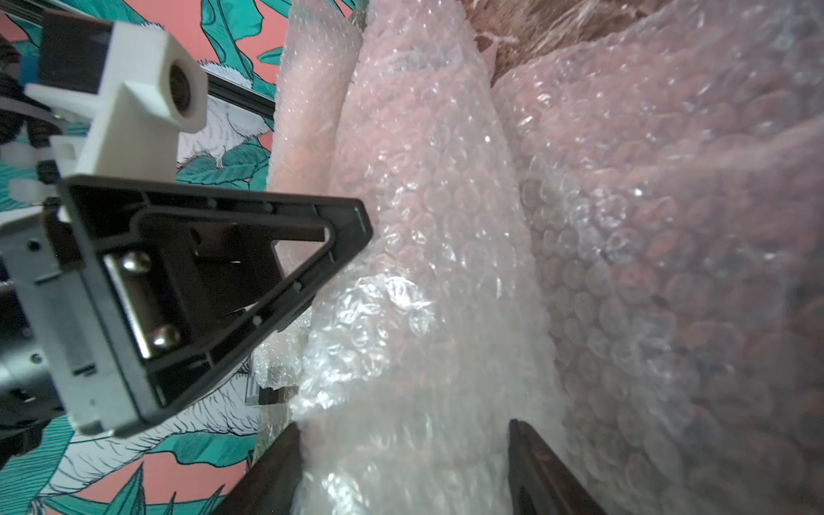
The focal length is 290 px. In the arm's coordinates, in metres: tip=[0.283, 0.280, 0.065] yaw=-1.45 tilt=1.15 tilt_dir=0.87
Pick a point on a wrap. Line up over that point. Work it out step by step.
Wrap: at (428, 268)
Where the gripper would land: (409, 428)
Gap right in the picture ~ 0.015 m
Gap up in the picture ~ 0.048 m
Picture right, in the arm's axes = (cos(yaw), sin(yaw)) = (cos(-1.45), sin(-1.45)) = (0.121, -0.993)
Picture up, in the arm's axes = (-sin(yaw), cos(yaw)) = (0.993, 0.121)
Move = gap right * picture right + gap up * picture up = 0.015 * (0.121, -0.993) + 0.048 * (0.993, 0.121) = (0.049, -0.009) m
New position = tip + move = (0.283, 0.280) + (0.049, -0.009) = (0.332, 0.271) m
Distance to move = sqrt(0.049**2 + (-0.009)**2) = 0.050 m
Lined up to begin with (within 0.02 m)? 0.050 >= 0.02, so no
